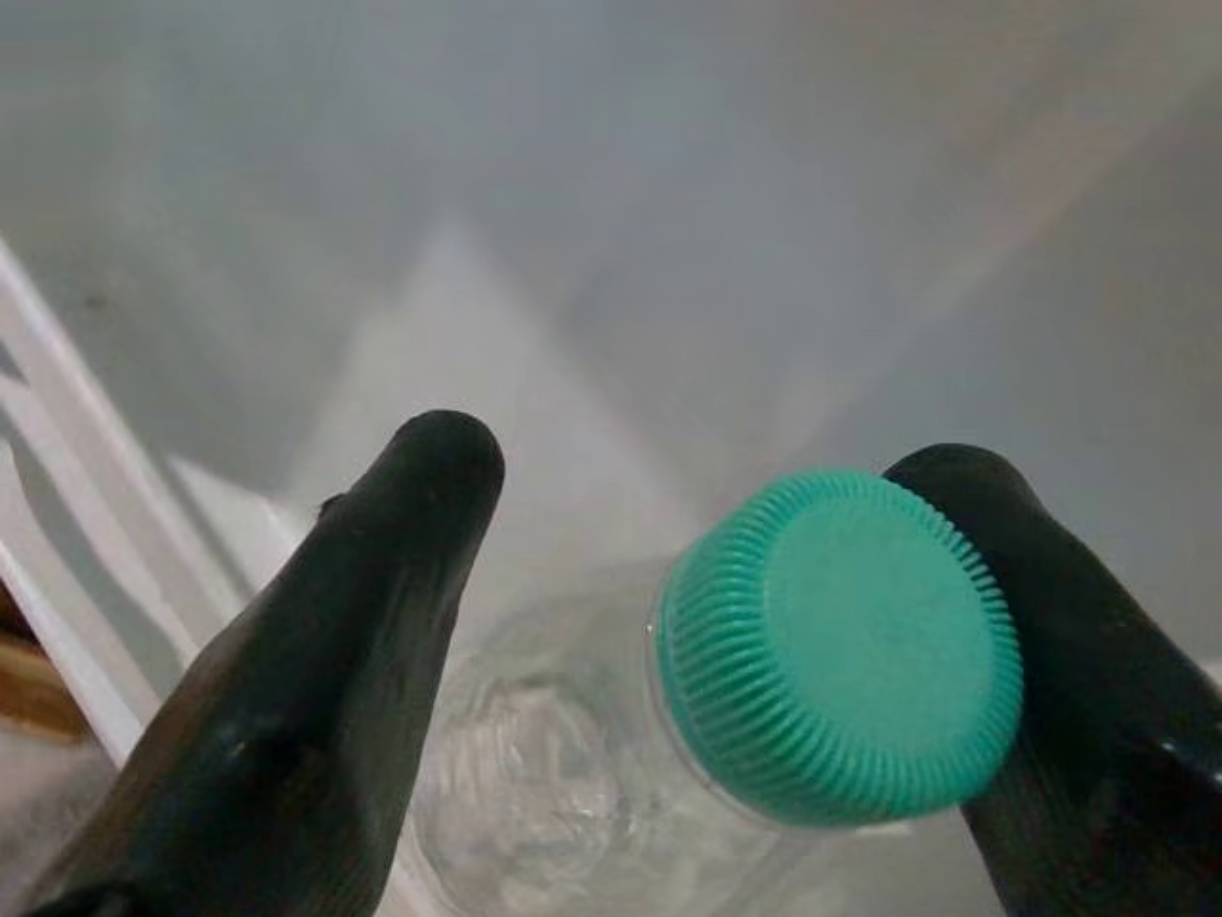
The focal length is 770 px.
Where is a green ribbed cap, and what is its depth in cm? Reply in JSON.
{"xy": [842, 669], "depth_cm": 6.7}
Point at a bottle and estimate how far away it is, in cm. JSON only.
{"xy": [760, 717], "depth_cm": 6.6}
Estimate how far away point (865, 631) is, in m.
0.068
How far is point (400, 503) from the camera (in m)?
0.078
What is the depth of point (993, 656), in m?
0.068
